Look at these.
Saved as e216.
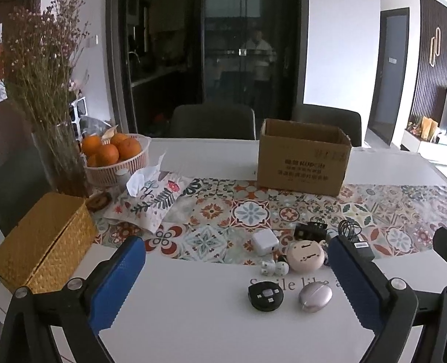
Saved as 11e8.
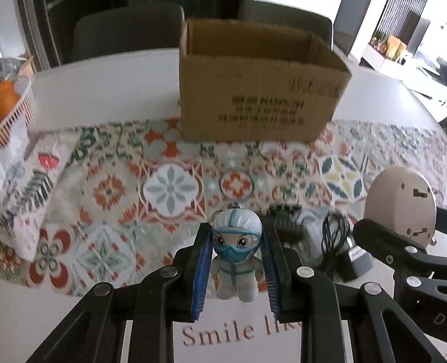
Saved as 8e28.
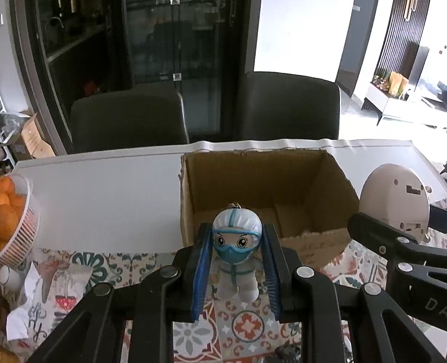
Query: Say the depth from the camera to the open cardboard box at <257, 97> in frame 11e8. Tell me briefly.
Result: Roughly 27.8 centimeters.
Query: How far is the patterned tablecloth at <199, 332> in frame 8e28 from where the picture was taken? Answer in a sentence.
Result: The patterned tablecloth at <199, 332> in frame 8e28 sits about 28.6 centimeters away.
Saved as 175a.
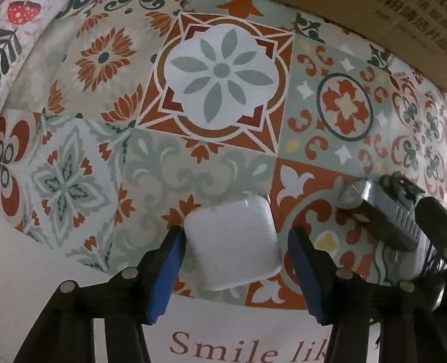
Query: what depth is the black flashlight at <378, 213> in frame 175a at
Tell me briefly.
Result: Roughly 11.0 centimeters from the viewpoint.
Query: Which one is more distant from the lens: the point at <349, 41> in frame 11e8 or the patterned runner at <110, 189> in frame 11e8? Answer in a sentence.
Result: The point at <349, 41> in frame 11e8 sits farther back.
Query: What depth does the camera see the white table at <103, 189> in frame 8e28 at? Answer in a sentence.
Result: It's roughly 46.8 centimeters from the lens.
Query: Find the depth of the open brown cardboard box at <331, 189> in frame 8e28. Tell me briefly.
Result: Around 33.8 centimeters.
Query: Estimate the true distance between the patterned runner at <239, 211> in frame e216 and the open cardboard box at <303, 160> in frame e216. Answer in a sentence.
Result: I get 20.1 centimeters.
